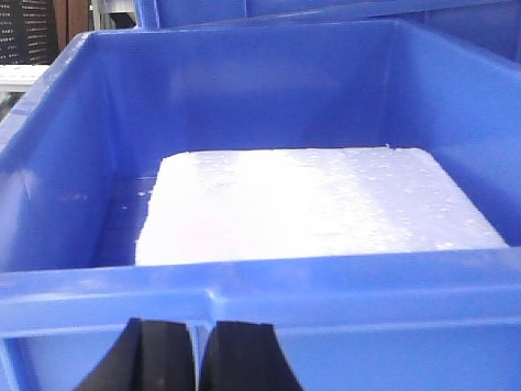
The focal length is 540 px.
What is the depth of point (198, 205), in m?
0.421
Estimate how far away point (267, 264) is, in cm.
18.0
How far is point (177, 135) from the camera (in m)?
0.627
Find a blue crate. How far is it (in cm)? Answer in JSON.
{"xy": [392, 364], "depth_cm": 19.9}
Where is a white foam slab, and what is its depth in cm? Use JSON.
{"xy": [316, 203], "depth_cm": 41.2}
